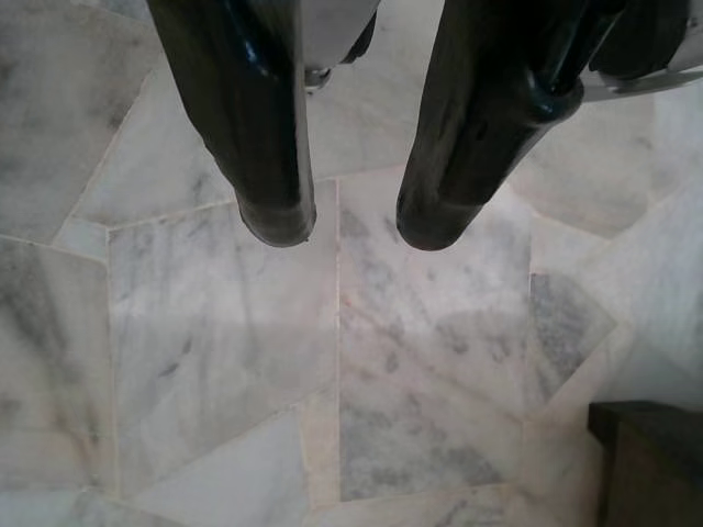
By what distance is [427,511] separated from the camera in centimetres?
70.4

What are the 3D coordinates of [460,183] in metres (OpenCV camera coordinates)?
(0.018, -0.013, 0.072)

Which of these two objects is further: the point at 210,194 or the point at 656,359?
the point at 656,359

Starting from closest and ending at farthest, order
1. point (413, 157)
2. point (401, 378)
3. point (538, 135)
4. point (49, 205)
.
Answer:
point (538, 135) < point (413, 157) < point (49, 205) < point (401, 378)

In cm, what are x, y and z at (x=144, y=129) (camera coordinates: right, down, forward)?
(-27.7, -17.5, 56.9)

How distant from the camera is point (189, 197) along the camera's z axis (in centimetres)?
58.8

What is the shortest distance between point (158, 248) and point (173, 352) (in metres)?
0.147

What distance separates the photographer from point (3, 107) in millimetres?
537

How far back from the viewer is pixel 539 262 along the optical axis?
0.693 m

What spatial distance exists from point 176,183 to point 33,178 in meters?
0.174

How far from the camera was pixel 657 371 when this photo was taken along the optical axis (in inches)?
30.32

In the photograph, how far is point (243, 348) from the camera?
0.621m

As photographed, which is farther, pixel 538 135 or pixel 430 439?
pixel 430 439

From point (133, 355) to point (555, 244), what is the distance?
0.655m

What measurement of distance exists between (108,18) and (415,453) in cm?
75.7

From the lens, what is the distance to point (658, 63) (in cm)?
26.3

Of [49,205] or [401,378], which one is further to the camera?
[401,378]

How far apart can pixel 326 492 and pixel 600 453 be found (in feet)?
1.634

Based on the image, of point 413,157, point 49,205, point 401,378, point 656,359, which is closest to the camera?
point 413,157

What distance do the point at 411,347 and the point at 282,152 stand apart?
0.630 m

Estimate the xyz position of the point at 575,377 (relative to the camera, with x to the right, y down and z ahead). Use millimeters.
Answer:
(376, 198, 735)

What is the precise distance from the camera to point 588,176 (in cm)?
69.4

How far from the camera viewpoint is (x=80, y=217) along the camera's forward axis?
565mm
